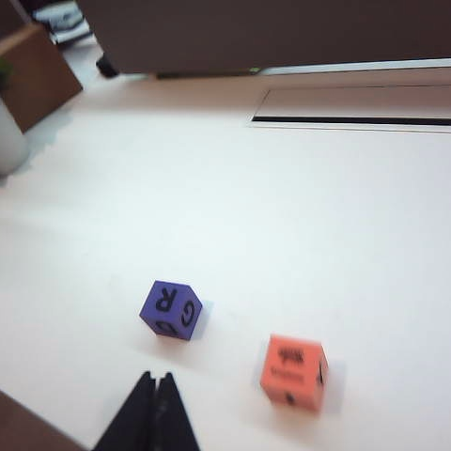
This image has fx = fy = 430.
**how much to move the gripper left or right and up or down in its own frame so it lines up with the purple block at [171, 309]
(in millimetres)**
Left: 30 millimetres / down: 263 millimetres.

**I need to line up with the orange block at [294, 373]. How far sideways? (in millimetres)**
Right: 94 millimetres.

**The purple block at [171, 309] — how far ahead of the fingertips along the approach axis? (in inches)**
Around 12.2 inches.

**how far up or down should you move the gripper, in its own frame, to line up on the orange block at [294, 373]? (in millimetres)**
Down: 248 millimetres.

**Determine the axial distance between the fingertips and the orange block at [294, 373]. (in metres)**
Around 0.210 metres.

